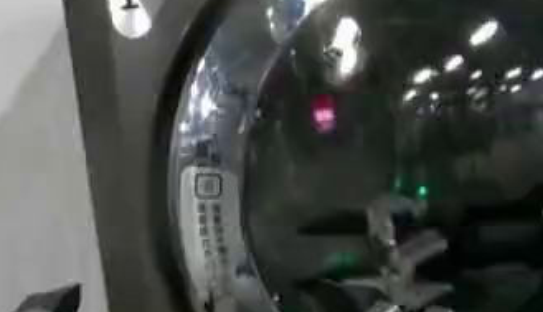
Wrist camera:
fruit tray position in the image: Can't see any fruit tray
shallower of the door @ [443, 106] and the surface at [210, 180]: surface at [210, 180]
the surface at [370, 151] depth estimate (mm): 596
